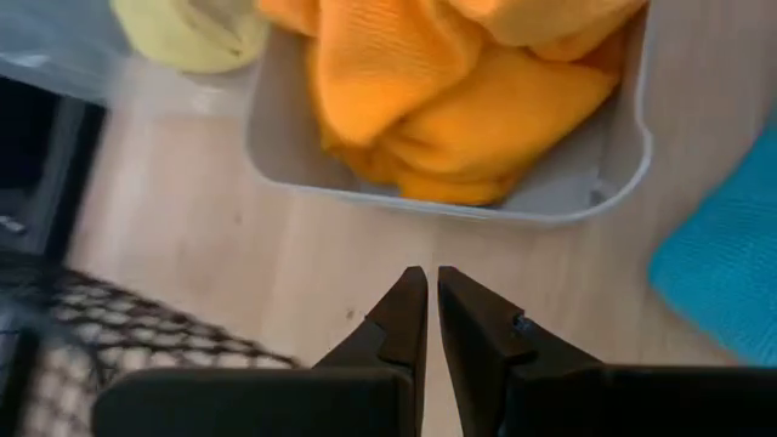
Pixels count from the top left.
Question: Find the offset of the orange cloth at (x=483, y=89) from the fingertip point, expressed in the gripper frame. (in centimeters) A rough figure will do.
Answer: right: 2, then up: 5, then forward: 6

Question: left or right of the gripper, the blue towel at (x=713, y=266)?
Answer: right

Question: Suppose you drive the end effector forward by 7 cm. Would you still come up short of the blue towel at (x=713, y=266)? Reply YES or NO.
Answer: NO

